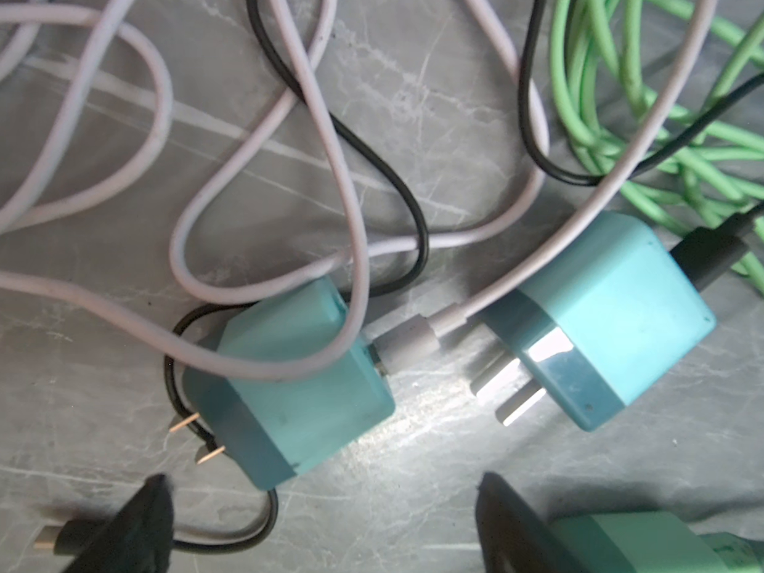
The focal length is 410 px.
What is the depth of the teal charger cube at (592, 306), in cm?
10.9
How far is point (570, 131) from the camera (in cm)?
11.4
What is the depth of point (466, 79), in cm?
11.9
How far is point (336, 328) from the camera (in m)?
0.103
